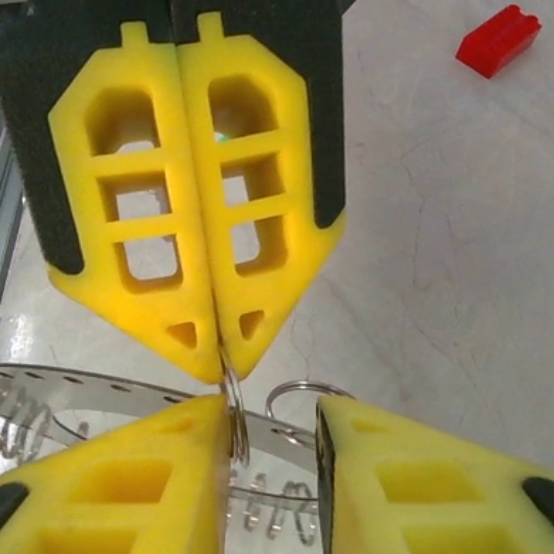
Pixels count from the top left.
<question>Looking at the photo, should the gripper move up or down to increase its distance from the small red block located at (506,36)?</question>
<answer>down</answer>
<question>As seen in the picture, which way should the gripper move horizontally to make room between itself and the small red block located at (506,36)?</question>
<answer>left</answer>
